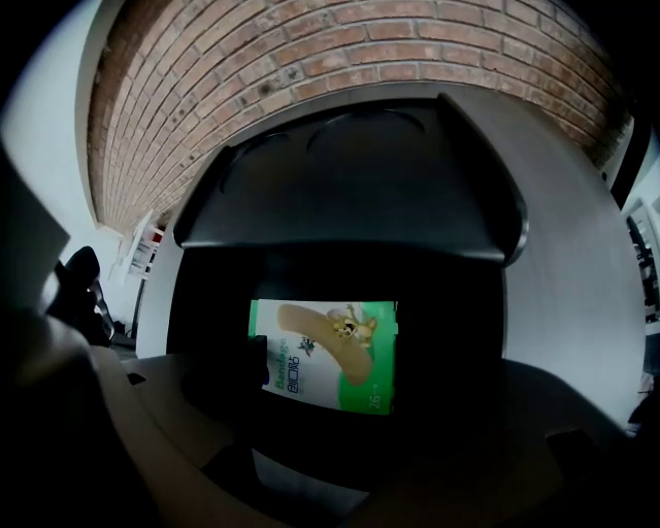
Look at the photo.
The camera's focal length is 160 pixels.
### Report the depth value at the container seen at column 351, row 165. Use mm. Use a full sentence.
Seen from the camera, the container seen at column 351, row 165 lies at a depth of 83 millimetres.

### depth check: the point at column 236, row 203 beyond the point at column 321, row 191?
yes

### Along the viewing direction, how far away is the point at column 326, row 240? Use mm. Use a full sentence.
The distance from the camera to the point at column 326, row 240 is 72 millimetres.

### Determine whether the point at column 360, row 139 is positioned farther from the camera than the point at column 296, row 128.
no

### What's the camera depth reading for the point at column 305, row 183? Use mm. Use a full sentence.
The estimated depth of the point at column 305, row 183 from the camera is 90 millimetres.

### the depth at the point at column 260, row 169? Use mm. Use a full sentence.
The camera depth at the point at column 260, row 169 is 115 millimetres.

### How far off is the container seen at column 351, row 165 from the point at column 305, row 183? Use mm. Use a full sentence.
The vector from the point at column 305, row 183 to the container seen at column 351, row 165 has a length of 29 millimetres.

